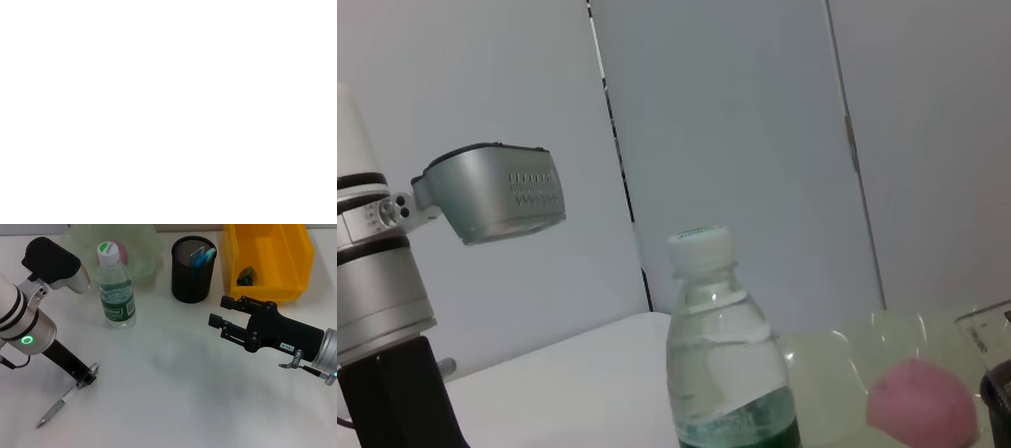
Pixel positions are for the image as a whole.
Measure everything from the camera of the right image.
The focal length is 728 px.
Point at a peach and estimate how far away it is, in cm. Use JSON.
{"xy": [920, 405], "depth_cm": 44.4}
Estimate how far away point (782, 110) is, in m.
0.66
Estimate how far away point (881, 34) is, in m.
0.55
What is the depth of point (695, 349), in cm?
34.8
